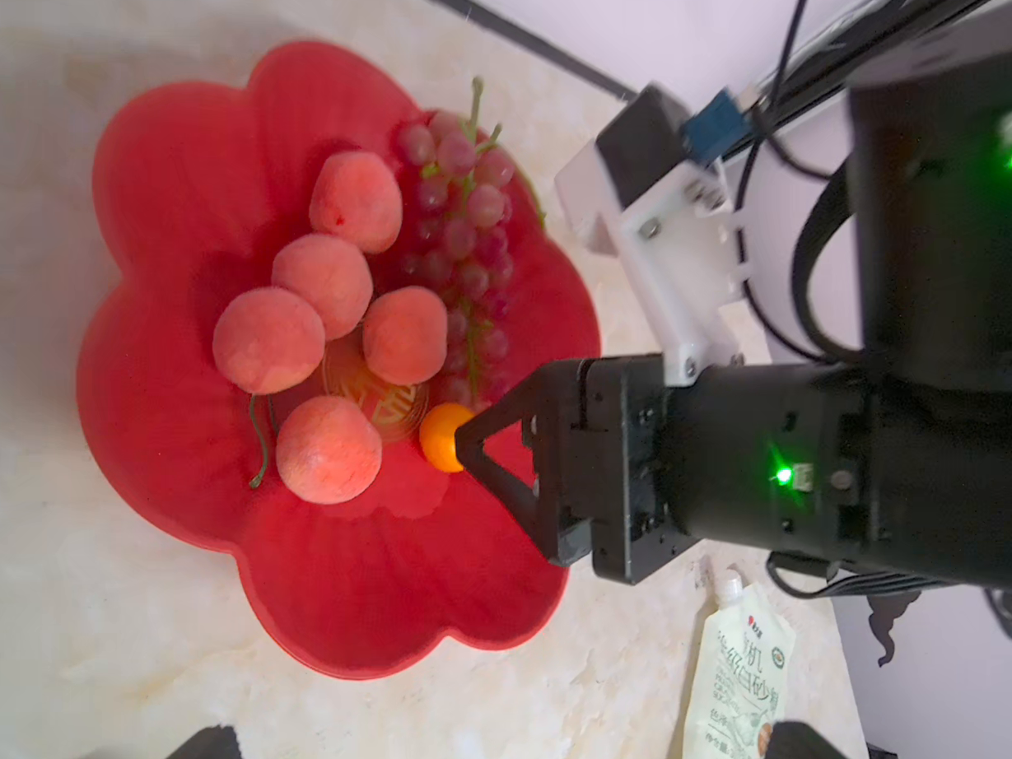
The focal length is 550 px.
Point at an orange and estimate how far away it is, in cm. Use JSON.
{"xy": [437, 432], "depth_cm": 27.5}
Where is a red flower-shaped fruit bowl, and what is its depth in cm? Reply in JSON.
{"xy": [410, 565], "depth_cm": 25.1}
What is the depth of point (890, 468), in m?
0.138
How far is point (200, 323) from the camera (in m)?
0.213
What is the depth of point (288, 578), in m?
0.198
